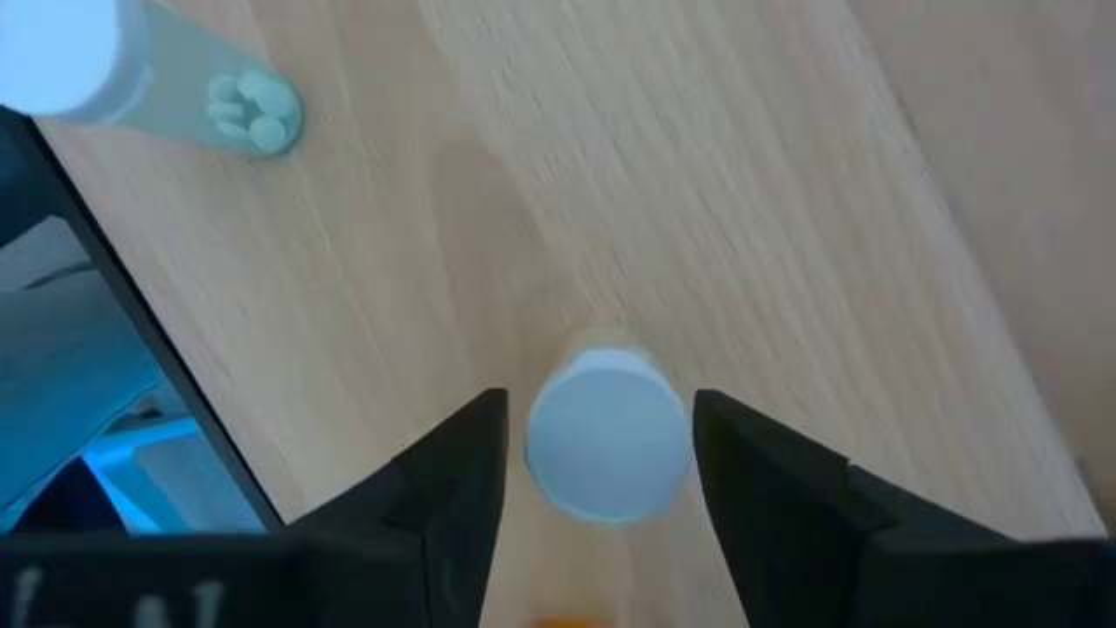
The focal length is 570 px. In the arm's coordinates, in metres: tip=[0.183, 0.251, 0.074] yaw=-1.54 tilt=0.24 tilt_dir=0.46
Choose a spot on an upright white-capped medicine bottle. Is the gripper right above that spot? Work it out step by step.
Upright white-capped medicine bottle: at (605, 436)
Going straight down, the gripper lands at: (612, 406)
Gap right in the picture ≈ -0.001 m
Gap up in the picture ≈ 0.002 m
Picture right, in the arm's axes = (cos(yaw), sin(yaw)) = (cos(-1.54), sin(-1.54)) = (0.031, -1.000)
Picture up, in the arm's axes = (-sin(yaw), cos(yaw)) = (1.000, 0.031)
Move = gap right × picture right + gap up × picture up = -0.001 × (0.031, -1.000) + 0.002 × (1.000, 0.031) = (0.002, 0.001) m
Goal = tip + move = (0.183, 0.251) + (0.002, 0.001) = (0.185, 0.252) m
Distance to move = √(0.002² + 0.001²) = 0.002 m
Lined up (within 0.02 m)? 0.002 < 0.02, so yes
